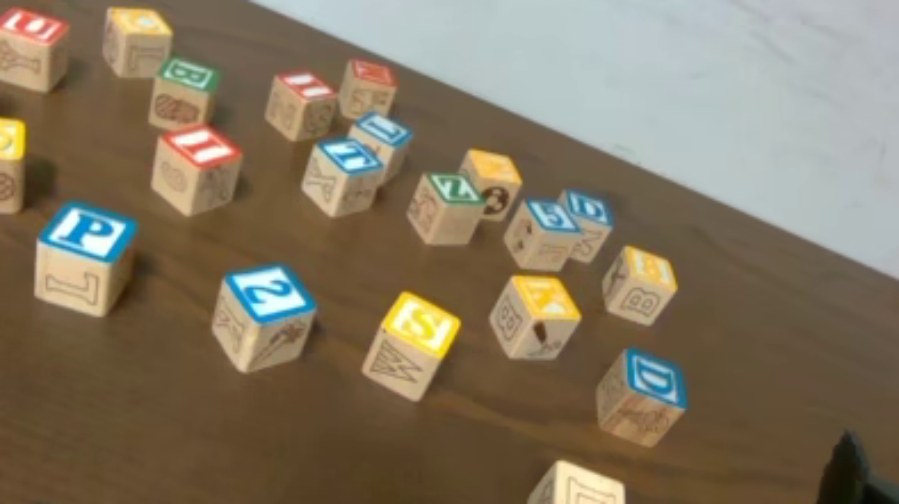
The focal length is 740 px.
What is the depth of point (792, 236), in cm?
62.5
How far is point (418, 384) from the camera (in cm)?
32.4
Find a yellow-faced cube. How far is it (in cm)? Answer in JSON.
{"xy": [418, 327], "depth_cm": 32.1}
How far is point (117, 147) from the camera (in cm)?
39.1
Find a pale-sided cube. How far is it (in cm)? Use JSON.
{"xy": [265, 302], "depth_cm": 29.8}
